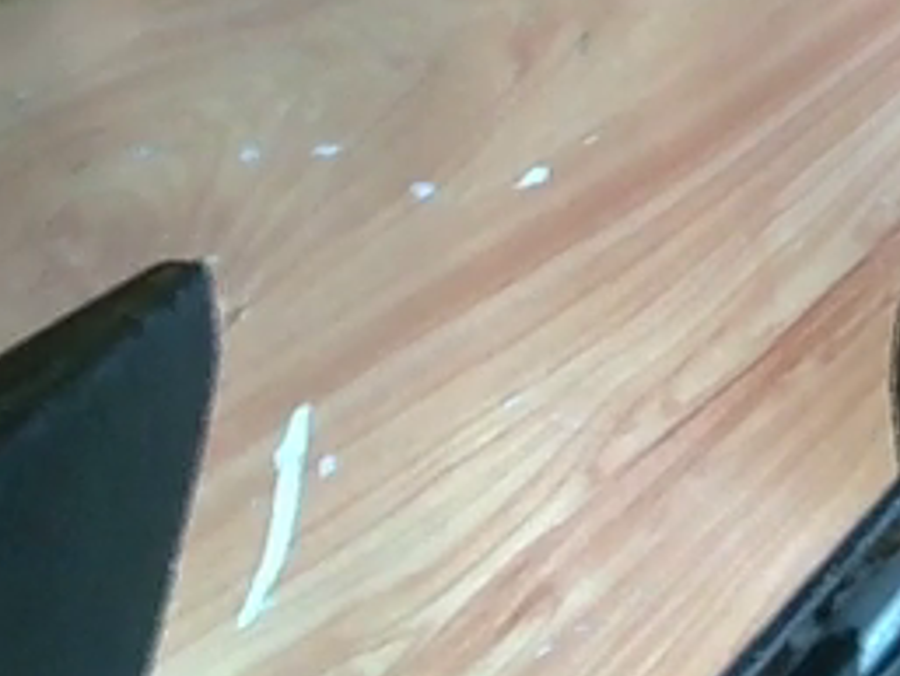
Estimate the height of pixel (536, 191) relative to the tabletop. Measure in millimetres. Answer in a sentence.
It's 0 mm up.
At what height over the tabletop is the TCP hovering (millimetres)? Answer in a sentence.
The tips are 65 mm up.
